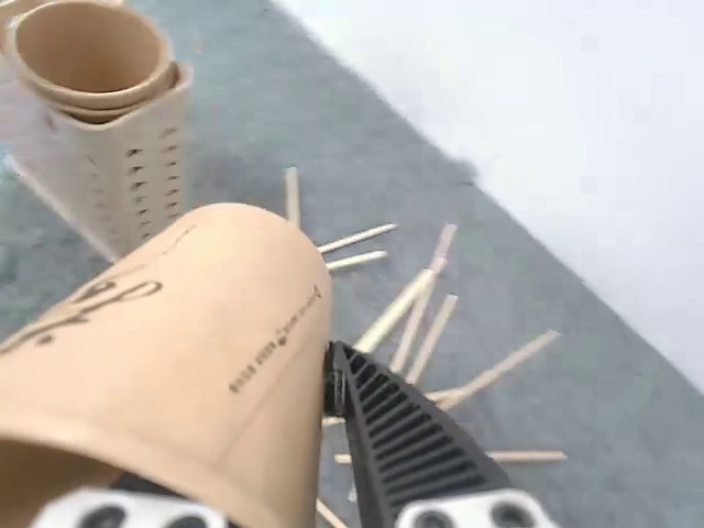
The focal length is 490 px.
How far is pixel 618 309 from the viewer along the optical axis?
0.51 m

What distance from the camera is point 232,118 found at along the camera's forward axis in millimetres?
491

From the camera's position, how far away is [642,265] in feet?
1.51

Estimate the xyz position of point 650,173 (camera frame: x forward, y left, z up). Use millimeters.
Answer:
(413, -239, 76)

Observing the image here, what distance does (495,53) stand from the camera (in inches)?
17.36

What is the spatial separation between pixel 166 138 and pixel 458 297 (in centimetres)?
28.6

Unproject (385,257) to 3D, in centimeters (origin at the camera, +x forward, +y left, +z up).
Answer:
(46.1, -2.1, 0.6)

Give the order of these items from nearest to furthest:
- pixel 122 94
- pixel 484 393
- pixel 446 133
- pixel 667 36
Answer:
1. pixel 122 94
2. pixel 667 36
3. pixel 484 393
4. pixel 446 133

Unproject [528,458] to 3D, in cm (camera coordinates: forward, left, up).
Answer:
(40.7, -13.5, -15.8)

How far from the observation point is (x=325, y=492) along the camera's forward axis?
0.35 metres

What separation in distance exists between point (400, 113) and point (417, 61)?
64 millimetres

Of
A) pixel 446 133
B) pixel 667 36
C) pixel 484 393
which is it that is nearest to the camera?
pixel 667 36

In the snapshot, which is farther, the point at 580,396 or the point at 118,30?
the point at 580,396

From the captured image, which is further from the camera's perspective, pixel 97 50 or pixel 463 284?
pixel 463 284

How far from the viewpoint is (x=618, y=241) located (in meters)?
0.46

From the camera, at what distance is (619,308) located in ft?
1.65

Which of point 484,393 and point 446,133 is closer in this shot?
point 484,393

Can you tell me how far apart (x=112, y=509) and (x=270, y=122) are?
471 mm

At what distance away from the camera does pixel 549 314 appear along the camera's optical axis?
1.592 feet

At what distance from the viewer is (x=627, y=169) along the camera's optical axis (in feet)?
1.39

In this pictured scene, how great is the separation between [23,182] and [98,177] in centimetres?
16.4

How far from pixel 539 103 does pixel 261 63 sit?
0.29 metres

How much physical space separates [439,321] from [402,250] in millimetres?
77
